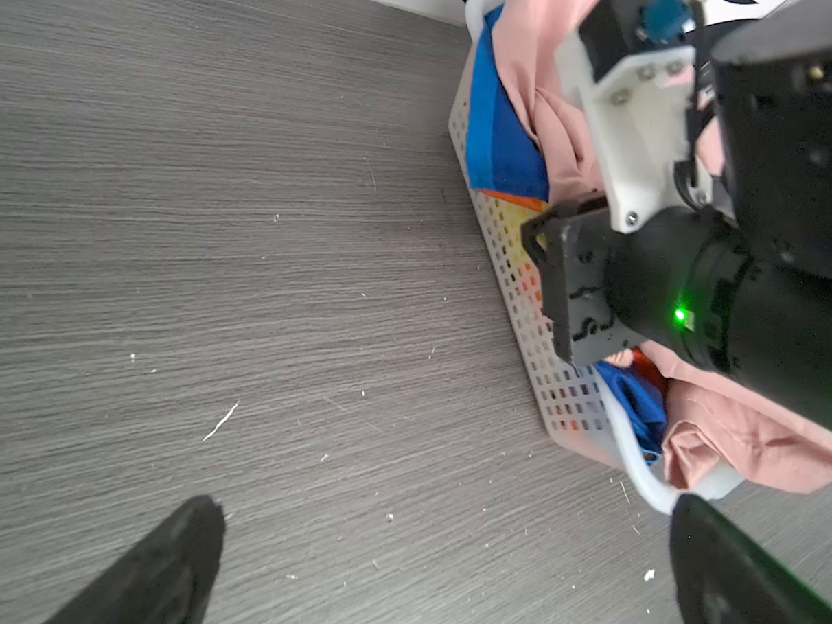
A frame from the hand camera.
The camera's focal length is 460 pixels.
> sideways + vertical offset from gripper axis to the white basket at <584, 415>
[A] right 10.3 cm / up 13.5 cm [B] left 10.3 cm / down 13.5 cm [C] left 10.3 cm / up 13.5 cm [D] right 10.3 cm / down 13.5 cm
[D]
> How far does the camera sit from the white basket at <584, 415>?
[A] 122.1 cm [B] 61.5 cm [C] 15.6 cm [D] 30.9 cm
[D]
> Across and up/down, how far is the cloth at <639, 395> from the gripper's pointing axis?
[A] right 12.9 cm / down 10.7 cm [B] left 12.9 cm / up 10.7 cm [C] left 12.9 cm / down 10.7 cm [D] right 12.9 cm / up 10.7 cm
[A]
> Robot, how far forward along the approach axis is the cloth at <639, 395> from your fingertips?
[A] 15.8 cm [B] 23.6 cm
[A]
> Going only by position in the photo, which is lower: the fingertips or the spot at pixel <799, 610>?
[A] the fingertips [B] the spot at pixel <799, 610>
[B]
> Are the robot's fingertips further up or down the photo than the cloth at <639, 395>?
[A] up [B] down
[B]
